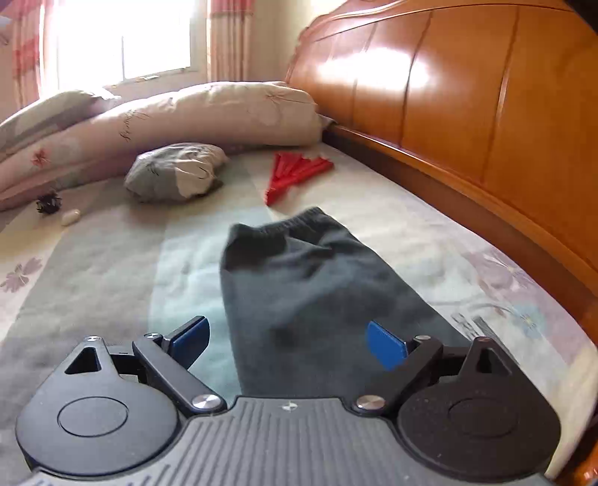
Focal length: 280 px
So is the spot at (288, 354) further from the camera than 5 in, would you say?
Yes.
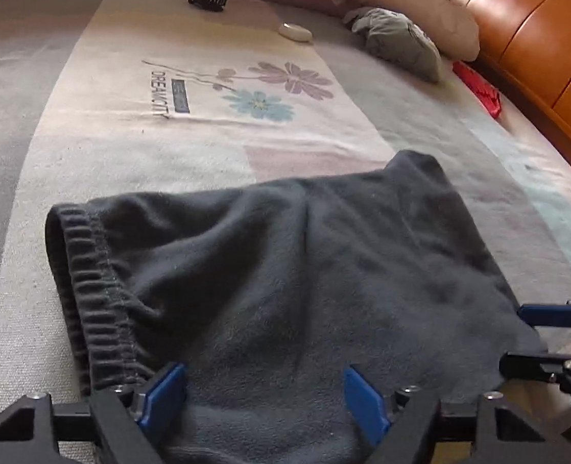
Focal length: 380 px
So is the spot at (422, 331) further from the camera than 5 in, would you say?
Yes.
